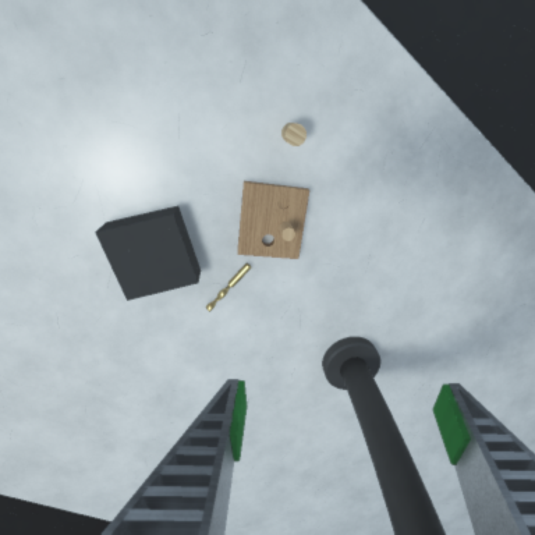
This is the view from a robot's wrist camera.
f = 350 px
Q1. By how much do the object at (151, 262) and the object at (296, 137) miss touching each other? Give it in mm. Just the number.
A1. 145

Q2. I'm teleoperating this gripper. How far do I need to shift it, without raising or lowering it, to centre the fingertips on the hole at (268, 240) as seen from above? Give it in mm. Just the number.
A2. 58

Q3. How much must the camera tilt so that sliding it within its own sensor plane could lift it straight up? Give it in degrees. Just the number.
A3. 66

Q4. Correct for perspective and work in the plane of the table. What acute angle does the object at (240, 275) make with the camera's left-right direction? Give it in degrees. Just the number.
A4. 48

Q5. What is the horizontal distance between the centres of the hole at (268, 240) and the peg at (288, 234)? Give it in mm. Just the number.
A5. 27

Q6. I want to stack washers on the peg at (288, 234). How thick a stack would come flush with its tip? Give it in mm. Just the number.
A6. 27

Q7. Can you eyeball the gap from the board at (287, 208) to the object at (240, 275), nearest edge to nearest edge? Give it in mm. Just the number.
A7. 13

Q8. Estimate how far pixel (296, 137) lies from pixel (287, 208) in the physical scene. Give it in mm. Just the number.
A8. 86

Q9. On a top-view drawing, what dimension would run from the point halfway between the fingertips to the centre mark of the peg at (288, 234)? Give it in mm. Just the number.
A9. 48

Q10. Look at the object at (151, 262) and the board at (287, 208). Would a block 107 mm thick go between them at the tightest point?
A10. No.

